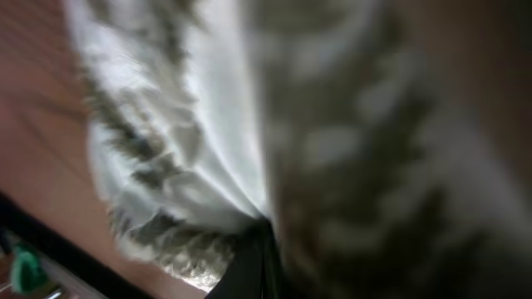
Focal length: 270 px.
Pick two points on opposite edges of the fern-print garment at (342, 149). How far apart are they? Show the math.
True size ≈ 15.8 cm
Edge pixels: (91, 149), (492, 149)
Apparent size = 492 − 91 = 401 px
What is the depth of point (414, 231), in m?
0.088
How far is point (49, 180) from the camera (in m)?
0.197
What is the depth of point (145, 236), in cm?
12.3
